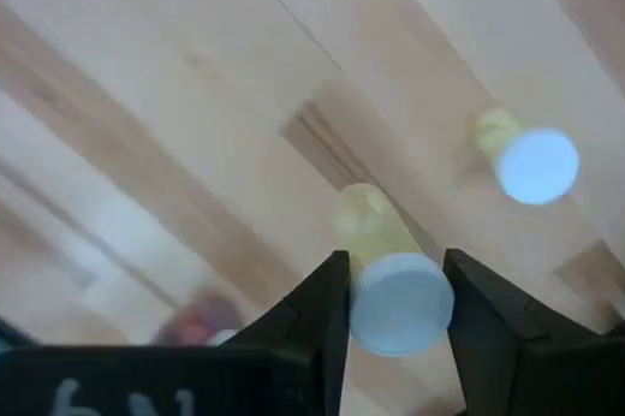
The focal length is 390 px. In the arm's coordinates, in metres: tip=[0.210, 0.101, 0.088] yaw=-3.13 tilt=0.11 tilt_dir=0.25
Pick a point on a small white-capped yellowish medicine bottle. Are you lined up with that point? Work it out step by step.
Small white-capped yellowish medicine bottle: pixel (531, 153)
Spot straight below the gripper: (393, 268)
Offset right in the image: about 0.044 m
Offset up in the image: about 0.024 m
Image right, in the arm's axes = (cos(yaw), sin(yaw)) = (cos(-3.13), sin(-3.13)) = (-1.000, -0.012)
Image up, in the arm's axes = (-sin(yaw), cos(yaw)) = (0.012, -1.000)
Move = offset right * image right + offset up * image up = 0.044 * (-1.000, -0.012) + 0.024 * (0.012, -1.000) = (-0.044, -0.025) m
New position = tip + move = (0.210, 0.101) + (-0.044, -0.025) = (0.166, 0.076) m
Distance to move = sqrt((-0.044)^2 + (-0.025)^2) = 0.051 m
Lined up (within 0.02 m)? 0.051 >= 0.02, so no
